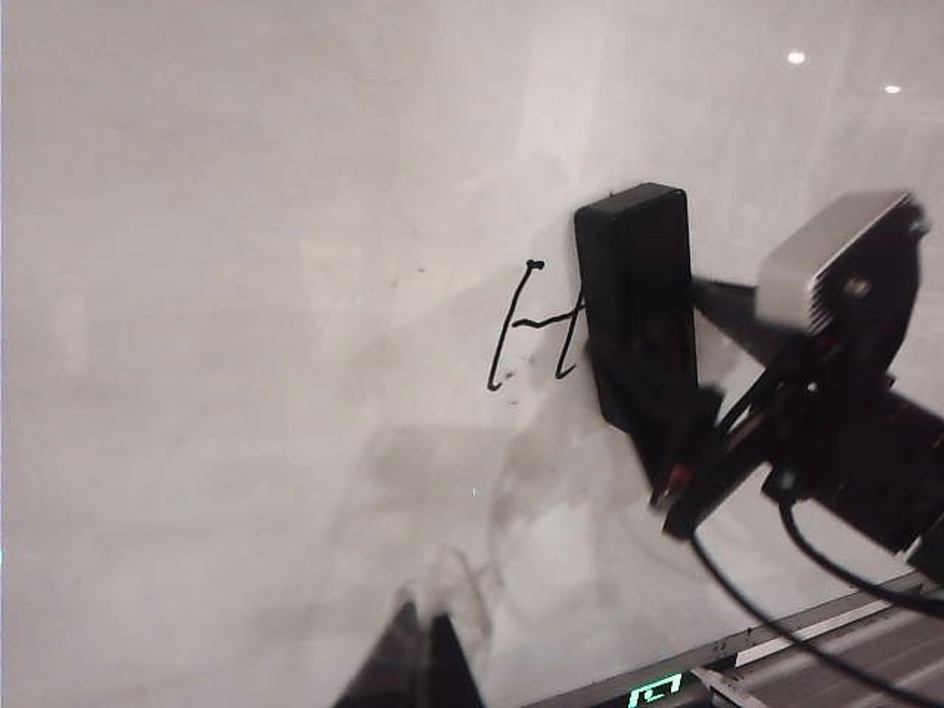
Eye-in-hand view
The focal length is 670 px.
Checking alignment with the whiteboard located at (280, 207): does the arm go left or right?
Left

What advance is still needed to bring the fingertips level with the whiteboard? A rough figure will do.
19 cm

